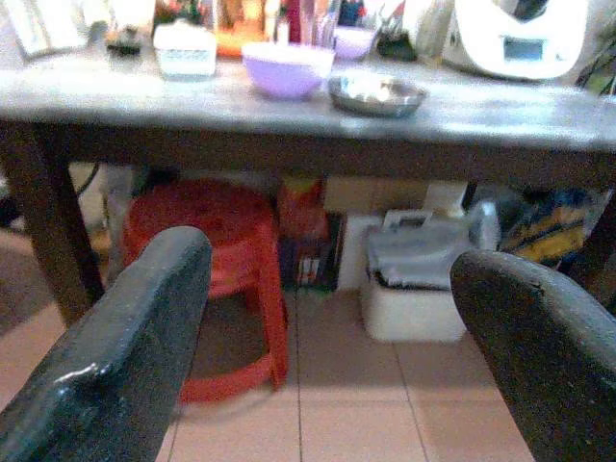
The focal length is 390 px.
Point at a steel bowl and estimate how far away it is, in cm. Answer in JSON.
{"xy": [364, 100], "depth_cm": 52.2}
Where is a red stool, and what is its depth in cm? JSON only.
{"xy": [234, 216], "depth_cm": 78.6}
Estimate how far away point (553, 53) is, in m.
0.856
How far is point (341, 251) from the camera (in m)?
1.201
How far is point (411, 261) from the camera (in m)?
1.018
